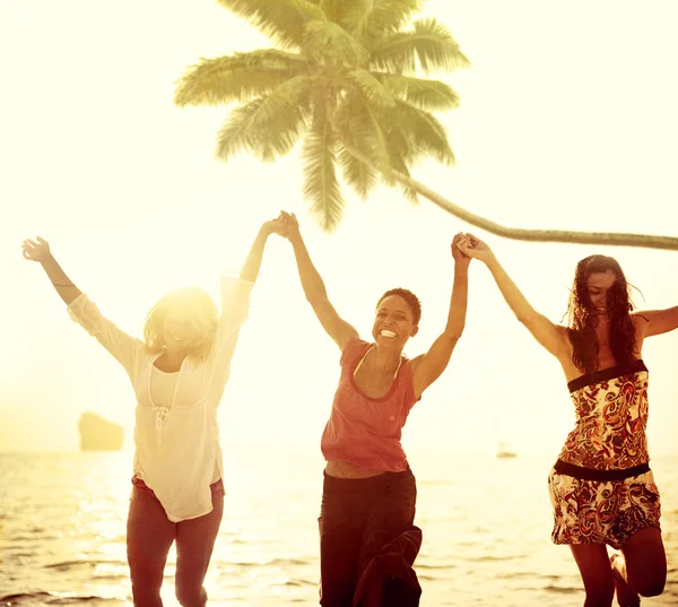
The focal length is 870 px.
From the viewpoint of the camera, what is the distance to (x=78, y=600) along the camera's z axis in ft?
30.7

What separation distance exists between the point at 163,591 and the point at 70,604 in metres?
1.14

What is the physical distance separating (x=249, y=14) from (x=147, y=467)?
1427 centimetres

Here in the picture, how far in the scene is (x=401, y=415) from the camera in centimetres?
543

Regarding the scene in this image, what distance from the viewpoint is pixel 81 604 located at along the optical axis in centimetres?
911

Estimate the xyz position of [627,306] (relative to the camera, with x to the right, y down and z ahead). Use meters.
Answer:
(1.71, 0.02, 5.17)

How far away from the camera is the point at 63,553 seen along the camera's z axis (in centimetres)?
1619

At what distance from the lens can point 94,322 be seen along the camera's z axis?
5234 millimetres

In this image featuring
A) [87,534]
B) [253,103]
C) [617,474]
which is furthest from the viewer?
[87,534]

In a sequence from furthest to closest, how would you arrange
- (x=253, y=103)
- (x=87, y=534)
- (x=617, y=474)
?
(x=87, y=534)
(x=253, y=103)
(x=617, y=474)

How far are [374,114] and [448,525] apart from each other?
1598 cm

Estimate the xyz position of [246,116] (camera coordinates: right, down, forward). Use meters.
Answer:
(-1.94, -3.92, 18.39)

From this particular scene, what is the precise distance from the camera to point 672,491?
2089 inches

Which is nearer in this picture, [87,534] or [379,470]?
[379,470]

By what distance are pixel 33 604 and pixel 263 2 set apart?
12.5 metres

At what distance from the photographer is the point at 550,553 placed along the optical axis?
57.8ft

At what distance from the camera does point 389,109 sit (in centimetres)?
1945

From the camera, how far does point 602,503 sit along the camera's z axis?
4.90 m

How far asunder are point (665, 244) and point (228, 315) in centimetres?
810

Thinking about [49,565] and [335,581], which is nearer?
[335,581]

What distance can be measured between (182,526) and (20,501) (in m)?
44.8

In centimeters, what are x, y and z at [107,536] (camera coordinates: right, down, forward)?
(-582, 586, 2202)

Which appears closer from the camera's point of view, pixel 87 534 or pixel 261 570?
pixel 261 570
